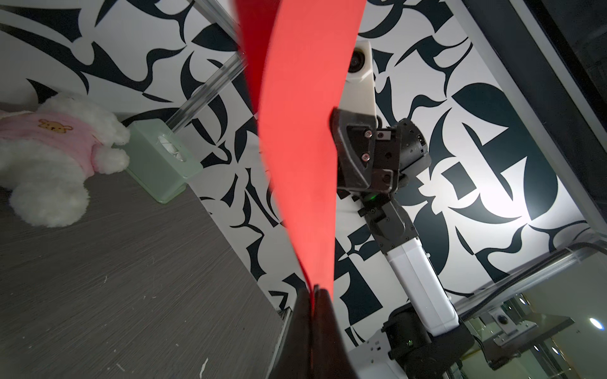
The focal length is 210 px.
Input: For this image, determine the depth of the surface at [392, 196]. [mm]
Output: 280 millimetres
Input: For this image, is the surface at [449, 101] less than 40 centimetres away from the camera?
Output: No
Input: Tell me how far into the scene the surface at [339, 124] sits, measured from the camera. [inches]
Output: 5.8 inches
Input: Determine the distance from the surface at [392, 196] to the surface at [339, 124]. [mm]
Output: 170 millimetres
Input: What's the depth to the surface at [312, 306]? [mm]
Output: 81 millimetres
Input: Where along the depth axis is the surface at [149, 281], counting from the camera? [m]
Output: 0.443 metres
